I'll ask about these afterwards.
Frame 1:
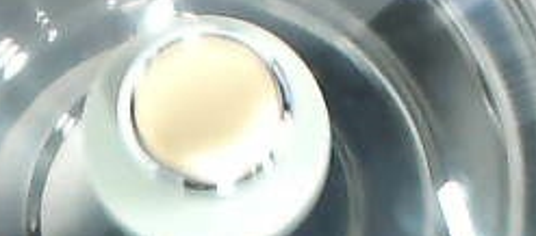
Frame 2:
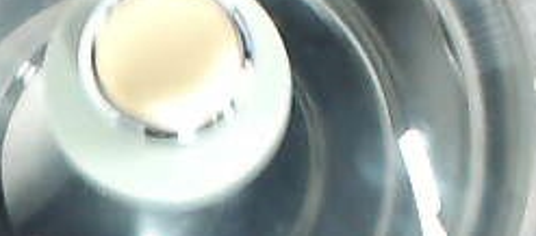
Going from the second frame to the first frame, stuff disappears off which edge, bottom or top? bottom
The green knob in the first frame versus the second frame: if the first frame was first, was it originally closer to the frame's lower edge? yes
